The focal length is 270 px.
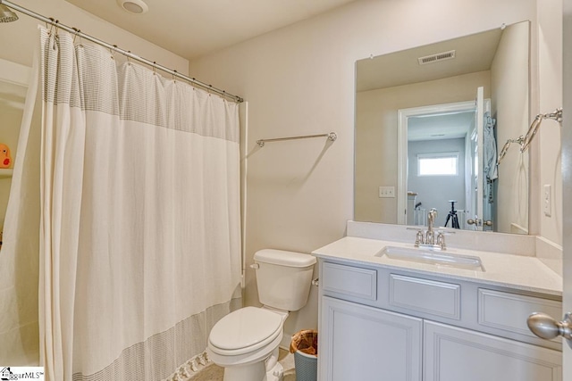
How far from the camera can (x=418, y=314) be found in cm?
114

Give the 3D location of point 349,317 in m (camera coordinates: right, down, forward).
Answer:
(0.30, 0.60, 1.29)

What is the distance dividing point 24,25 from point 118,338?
6.22 feet

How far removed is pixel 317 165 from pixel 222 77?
4.06ft

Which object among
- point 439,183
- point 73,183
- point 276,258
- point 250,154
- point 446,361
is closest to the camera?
point 446,361

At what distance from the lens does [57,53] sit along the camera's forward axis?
1261mm

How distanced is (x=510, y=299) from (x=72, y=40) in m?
2.16

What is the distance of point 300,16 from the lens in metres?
1.94

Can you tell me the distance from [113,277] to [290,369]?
1.28 metres

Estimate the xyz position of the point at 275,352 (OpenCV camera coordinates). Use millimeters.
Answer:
(-69, 1086, 1826)

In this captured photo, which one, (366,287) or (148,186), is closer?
(366,287)

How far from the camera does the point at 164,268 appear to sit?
167 cm

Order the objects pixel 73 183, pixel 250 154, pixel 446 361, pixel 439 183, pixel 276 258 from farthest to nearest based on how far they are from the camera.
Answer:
pixel 250 154 → pixel 276 258 → pixel 439 183 → pixel 73 183 → pixel 446 361

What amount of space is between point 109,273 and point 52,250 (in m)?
0.29

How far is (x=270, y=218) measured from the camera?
2.15m

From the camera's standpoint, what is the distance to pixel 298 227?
79.0 inches

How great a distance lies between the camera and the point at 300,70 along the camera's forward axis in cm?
199

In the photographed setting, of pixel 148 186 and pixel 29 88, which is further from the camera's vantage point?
pixel 148 186

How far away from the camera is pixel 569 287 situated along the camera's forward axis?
0.60 metres

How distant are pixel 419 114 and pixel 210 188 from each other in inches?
57.9

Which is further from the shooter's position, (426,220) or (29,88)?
(426,220)

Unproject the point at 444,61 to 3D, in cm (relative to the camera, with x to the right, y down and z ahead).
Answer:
(90, -74, 155)

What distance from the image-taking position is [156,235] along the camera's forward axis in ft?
5.42
